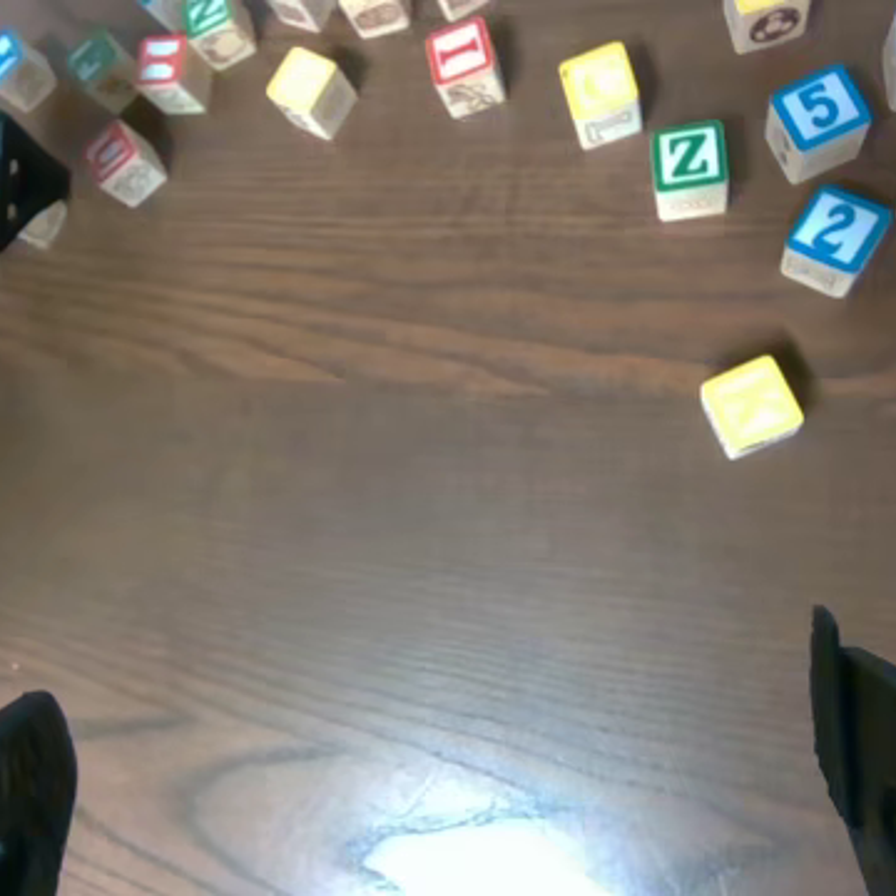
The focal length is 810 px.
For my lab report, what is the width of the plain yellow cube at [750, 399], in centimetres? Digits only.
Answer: 3.2
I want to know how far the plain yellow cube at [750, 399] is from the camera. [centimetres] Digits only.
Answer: 32.1
